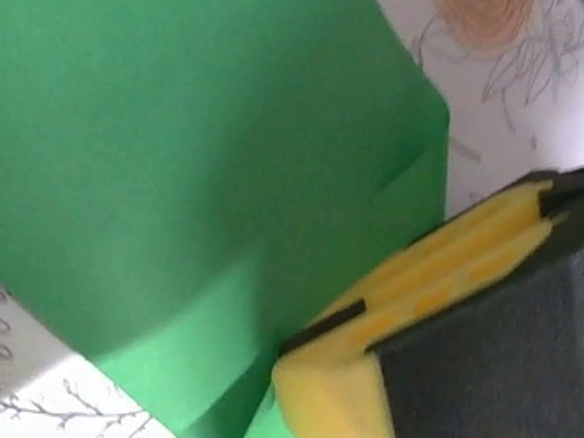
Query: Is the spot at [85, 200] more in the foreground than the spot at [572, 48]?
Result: yes
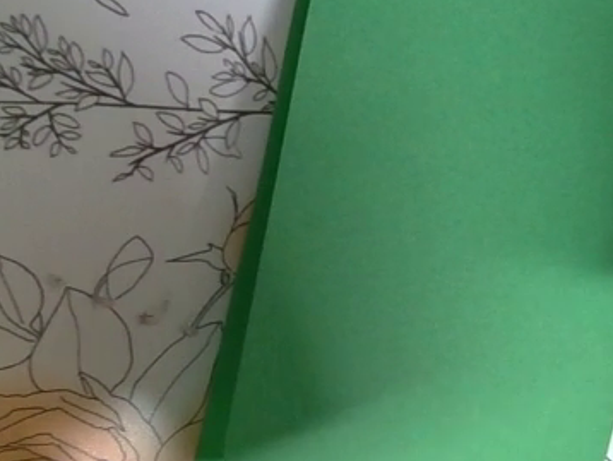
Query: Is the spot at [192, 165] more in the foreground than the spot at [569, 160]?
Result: yes
